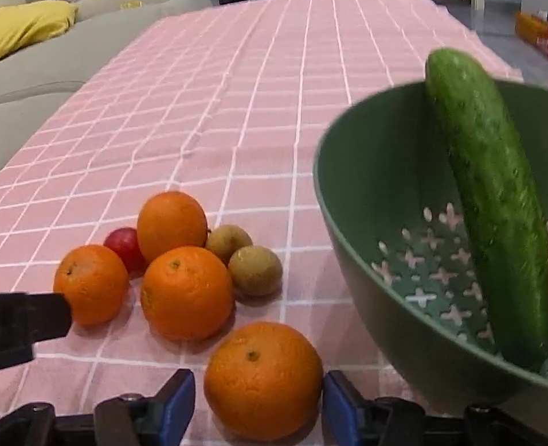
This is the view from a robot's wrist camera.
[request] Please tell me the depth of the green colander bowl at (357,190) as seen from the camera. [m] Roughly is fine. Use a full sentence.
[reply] The photo places the green colander bowl at (357,190) at a depth of 0.19 metres.
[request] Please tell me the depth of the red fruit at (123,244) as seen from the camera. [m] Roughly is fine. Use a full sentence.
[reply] The photo places the red fruit at (123,244) at a depth of 0.23 metres.
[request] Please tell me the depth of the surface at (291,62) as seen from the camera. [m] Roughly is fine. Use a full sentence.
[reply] The photo places the surface at (291,62) at a depth of 0.49 metres.
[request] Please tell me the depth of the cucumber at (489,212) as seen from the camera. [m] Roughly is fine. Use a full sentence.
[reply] The photo places the cucumber at (489,212) at a depth of 0.17 metres.
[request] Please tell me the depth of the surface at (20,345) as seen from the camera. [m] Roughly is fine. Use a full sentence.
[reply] The photo places the surface at (20,345) at a depth of 0.10 metres.
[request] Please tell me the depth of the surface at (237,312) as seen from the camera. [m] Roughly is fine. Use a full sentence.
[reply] The photo places the surface at (237,312) at a depth of 0.21 metres.
